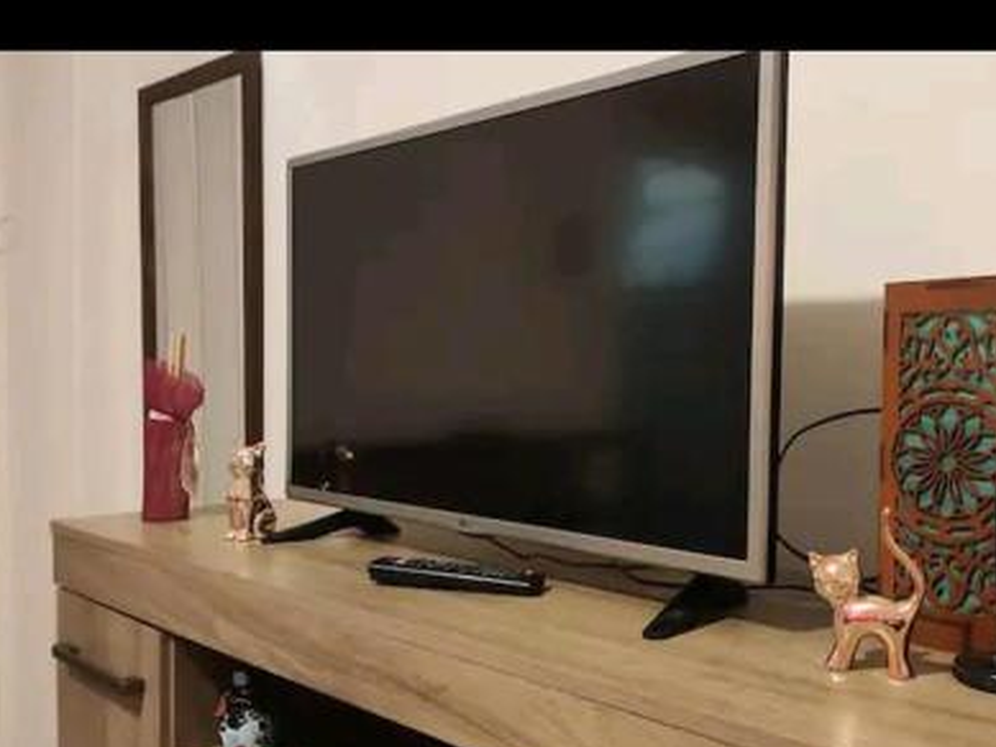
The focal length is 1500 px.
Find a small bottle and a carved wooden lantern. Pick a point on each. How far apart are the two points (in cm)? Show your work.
Small bottle: at (244, 725), depth ≈ 150.2 cm
Carved wooden lantern: at (987, 446), depth ≈ 113.3 cm
Difference across the image ≈ 69.8 cm
Depth difference = 150.2 - 113.3 = 36.9 cm
Distance = √(difference across the image² + depth difference²) = √(69.8² + 36.9²) = 79.0 cm
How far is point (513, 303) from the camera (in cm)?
139.1
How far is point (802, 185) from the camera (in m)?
1.448
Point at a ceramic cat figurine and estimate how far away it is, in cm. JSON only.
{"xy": [869, 607], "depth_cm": 109.6}
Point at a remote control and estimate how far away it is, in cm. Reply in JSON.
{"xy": [454, 576], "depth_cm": 134.3}
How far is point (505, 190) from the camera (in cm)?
139.9
